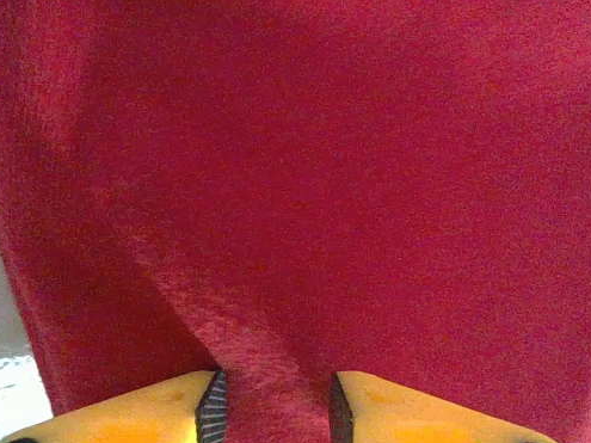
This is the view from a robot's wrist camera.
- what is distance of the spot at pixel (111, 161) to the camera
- 8.8cm
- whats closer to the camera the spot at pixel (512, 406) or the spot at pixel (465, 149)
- the spot at pixel (465, 149)
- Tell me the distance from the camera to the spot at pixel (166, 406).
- 7.4cm
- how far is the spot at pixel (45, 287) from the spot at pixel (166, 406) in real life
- 3.6cm
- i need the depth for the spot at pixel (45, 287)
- 8.8cm
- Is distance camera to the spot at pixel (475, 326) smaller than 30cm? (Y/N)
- Y
